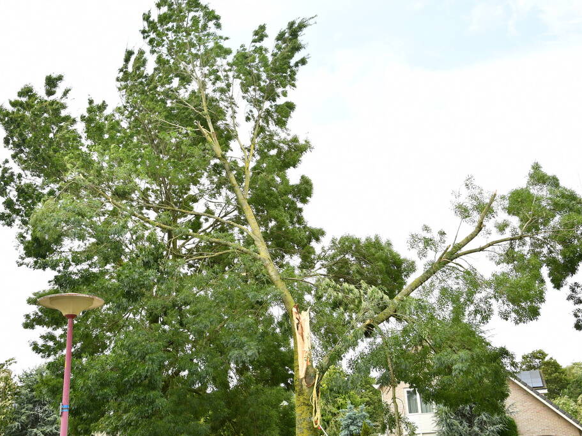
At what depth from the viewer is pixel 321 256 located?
17.3 meters

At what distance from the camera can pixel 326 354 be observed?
13.1m

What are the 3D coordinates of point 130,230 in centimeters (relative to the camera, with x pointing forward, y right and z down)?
(1330, -359, 27)

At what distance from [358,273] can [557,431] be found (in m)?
13.1

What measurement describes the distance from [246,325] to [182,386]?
1998mm

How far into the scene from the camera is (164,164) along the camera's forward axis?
1558 cm

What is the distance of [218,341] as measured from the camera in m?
13.5

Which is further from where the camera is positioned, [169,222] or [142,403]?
[169,222]

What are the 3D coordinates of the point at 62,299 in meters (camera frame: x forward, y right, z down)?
(9.50, -3.64, 1.30)

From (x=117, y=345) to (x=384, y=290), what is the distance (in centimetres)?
677

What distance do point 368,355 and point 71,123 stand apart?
35.4 feet

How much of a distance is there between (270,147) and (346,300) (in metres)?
6.58

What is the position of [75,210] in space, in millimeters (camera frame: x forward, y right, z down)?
(12801, -4630, -151)

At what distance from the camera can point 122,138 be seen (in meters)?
15.9

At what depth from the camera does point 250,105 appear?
18.9 metres

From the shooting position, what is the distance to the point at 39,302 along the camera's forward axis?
9.45 meters

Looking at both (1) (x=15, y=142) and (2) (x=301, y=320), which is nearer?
(2) (x=301, y=320)

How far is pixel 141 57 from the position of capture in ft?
60.8

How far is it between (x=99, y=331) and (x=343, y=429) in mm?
15180

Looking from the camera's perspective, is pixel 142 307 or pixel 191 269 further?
pixel 191 269

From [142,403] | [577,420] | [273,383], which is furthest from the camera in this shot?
[577,420]

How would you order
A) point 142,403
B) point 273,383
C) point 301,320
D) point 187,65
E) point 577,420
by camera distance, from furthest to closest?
1. point 577,420
2. point 187,65
3. point 273,383
4. point 142,403
5. point 301,320

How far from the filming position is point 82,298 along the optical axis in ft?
31.4
